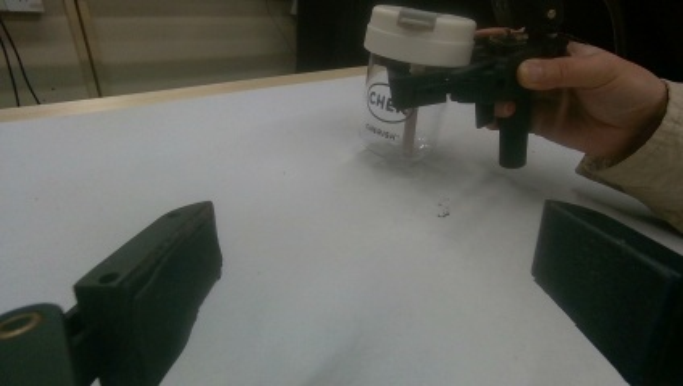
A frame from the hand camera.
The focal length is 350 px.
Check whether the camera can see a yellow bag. no
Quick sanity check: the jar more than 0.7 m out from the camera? no
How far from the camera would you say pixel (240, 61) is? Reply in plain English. Maybe 1.689 m.
